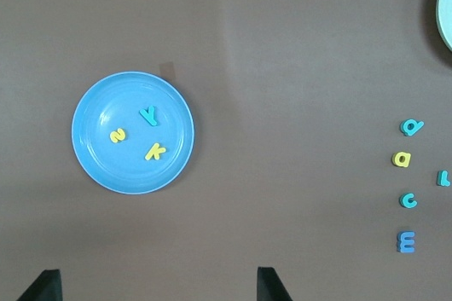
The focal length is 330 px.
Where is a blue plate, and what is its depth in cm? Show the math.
Position in the image: (134, 102)
Edge pixels: (72, 133), (194, 133)
Size in pixels = 194 - 72 = 122 px
Physical size ~ 19.7 cm
Distance = focal length * physical size / size in pixels = 330 * 19.7 / 122 = 53.3 cm
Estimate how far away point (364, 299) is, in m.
0.58
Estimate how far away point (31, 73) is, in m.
0.55
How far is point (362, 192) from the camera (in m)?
0.56
